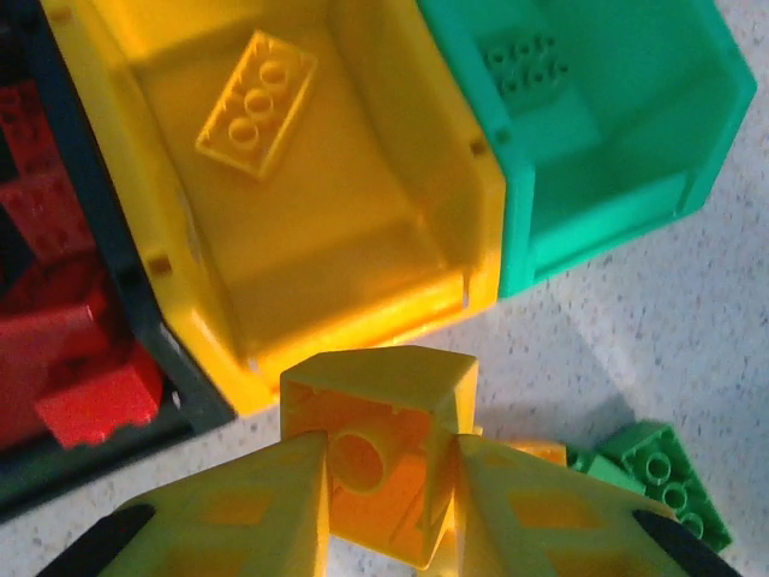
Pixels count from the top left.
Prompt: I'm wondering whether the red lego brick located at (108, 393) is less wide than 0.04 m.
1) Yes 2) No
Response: 1

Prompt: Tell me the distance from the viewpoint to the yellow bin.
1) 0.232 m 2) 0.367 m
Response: 1

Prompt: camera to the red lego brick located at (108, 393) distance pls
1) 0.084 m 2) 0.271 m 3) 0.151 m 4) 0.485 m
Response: 3

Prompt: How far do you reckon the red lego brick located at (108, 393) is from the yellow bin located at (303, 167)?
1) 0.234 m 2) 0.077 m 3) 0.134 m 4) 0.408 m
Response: 3

